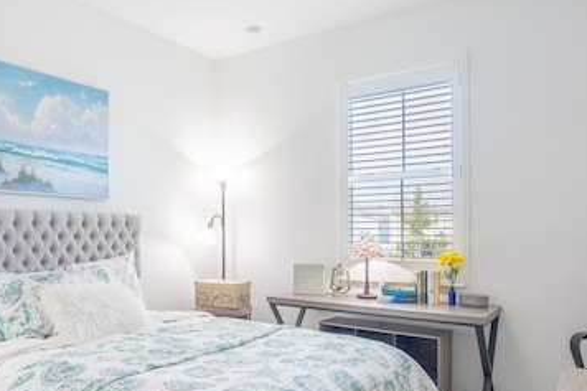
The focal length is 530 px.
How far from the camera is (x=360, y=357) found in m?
2.39

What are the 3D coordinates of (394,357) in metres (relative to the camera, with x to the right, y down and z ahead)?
(0.46, 0.76, 2.54)

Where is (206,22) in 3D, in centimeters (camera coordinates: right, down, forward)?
(-67, -129, 404)

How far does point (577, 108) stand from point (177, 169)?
2.78m

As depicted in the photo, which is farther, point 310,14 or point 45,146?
point 310,14

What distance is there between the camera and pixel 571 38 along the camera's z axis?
141 inches

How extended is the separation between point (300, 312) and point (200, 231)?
3.83ft

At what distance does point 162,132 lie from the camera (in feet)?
14.0

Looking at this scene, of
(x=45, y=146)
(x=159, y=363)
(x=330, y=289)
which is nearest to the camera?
(x=159, y=363)

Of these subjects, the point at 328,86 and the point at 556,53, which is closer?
the point at 556,53

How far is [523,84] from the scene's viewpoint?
3.69 meters

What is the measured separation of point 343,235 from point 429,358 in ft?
3.64

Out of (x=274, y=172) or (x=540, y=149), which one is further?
(x=274, y=172)

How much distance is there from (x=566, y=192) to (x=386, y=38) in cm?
160

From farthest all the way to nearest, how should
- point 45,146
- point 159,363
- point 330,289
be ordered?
point 330,289 > point 45,146 > point 159,363

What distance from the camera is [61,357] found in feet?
6.85

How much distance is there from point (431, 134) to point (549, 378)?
5.71 ft

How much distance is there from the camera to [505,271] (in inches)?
144

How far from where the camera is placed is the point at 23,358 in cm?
210

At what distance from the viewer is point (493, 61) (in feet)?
12.4

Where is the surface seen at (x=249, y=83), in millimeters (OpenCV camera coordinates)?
(-403, -970, 4729)

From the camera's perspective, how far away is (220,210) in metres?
4.77

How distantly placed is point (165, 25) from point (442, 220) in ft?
8.17
